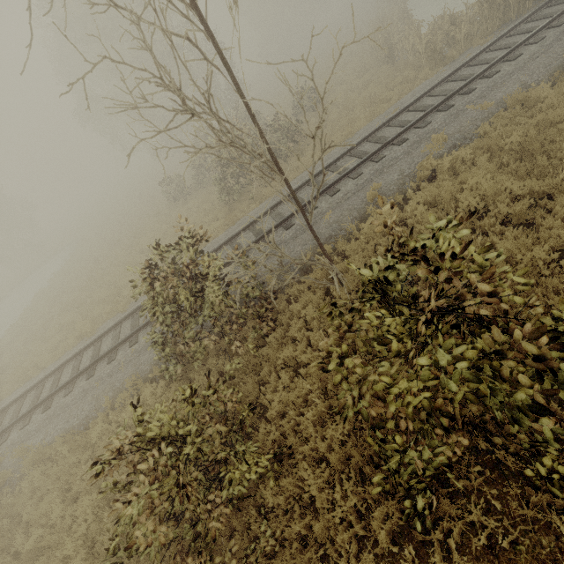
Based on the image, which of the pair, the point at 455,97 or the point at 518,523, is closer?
the point at 518,523

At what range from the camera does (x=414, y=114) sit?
11.4m

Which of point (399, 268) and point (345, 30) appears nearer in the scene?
point (399, 268)

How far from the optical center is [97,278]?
1955 centimetres

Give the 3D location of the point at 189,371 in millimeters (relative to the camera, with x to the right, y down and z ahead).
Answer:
(-2733, 2629, 8289)

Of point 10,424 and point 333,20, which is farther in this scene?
point 333,20

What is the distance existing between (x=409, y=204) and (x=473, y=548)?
25.6ft

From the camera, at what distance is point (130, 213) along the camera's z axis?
27062 millimetres

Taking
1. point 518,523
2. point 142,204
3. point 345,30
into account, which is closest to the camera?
point 518,523

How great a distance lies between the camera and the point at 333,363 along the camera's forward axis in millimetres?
3727

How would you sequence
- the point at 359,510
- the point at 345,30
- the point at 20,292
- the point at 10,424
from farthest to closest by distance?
the point at 345,30 → the point at 20,292 → the point at 10,424 → the point at 359,510

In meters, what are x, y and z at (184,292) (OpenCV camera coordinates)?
(-2.31, 0.24, 6.69)

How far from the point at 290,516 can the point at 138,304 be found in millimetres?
10360

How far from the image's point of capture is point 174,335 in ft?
26.1

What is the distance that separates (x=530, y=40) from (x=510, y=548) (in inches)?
615

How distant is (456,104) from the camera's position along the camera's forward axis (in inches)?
404

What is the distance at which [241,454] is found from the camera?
4539 mm

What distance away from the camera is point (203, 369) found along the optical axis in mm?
8219

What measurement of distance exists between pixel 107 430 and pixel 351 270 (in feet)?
28.9
